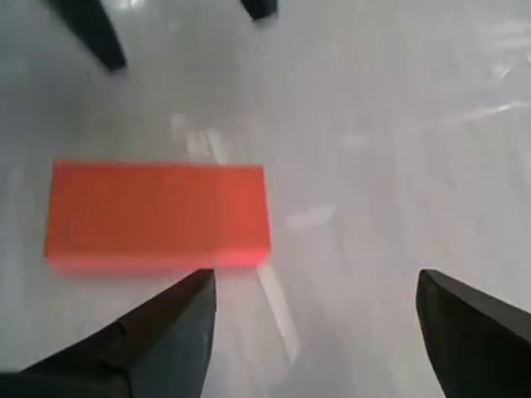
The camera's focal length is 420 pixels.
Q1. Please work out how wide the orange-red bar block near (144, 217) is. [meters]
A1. Close to 0.032 meters.

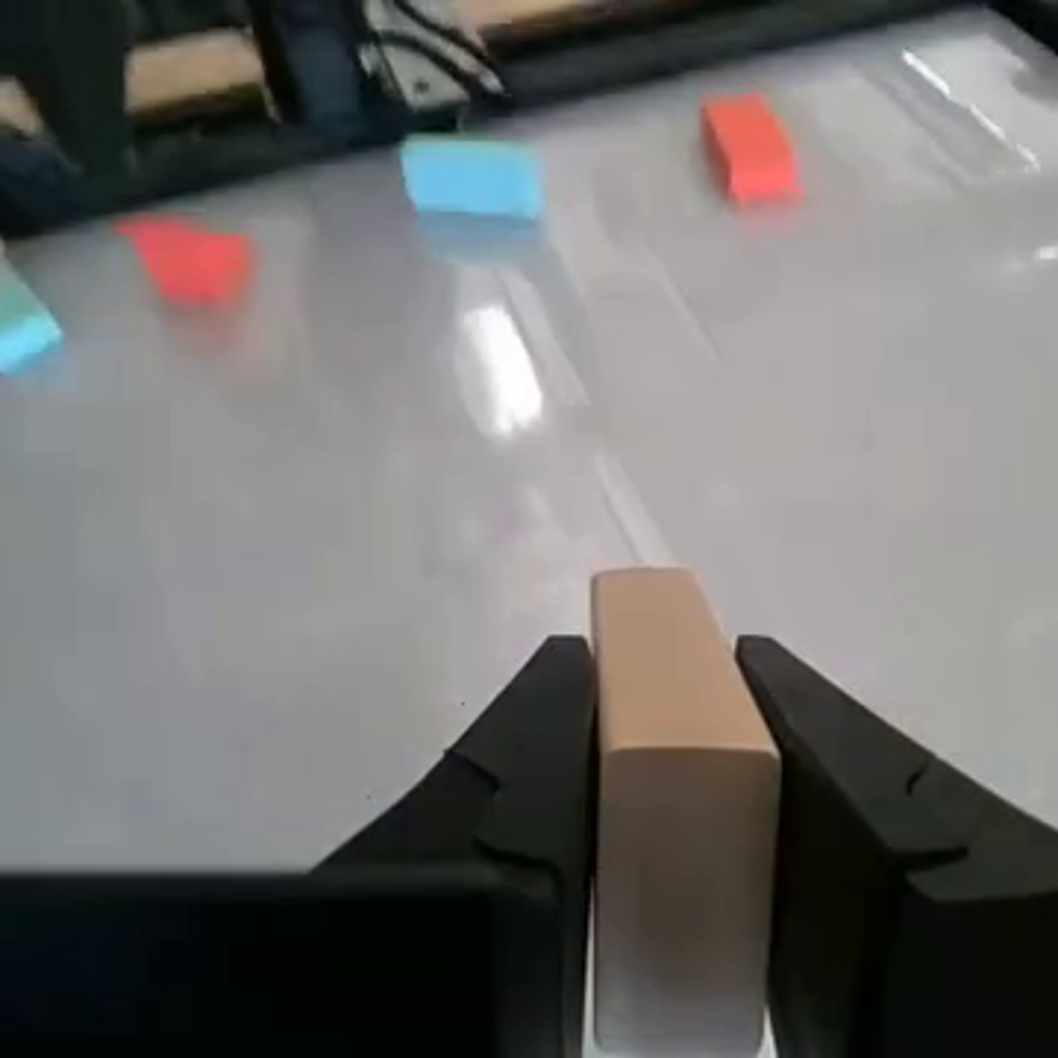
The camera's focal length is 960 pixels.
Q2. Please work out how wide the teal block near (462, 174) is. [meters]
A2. Close to 0.033 meters.

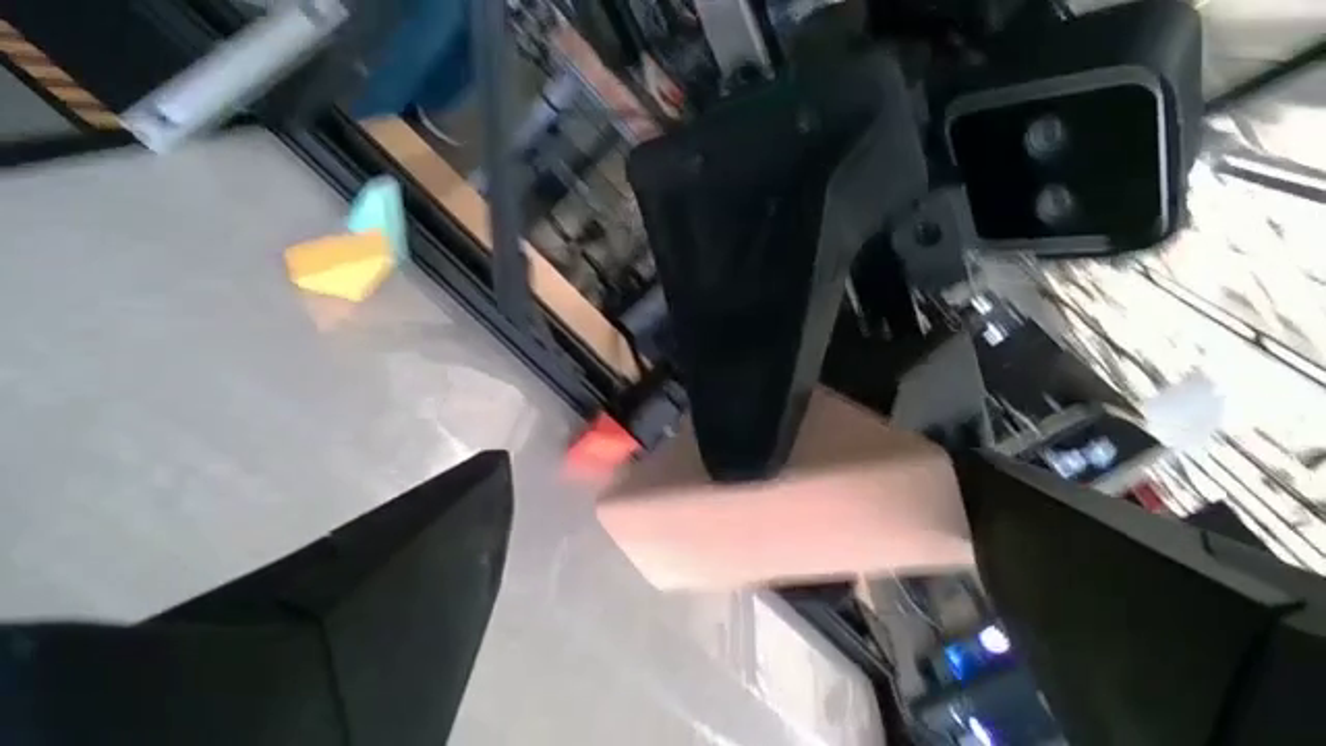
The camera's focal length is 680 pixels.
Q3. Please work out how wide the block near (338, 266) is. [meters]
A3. Close to 0.038 meters.

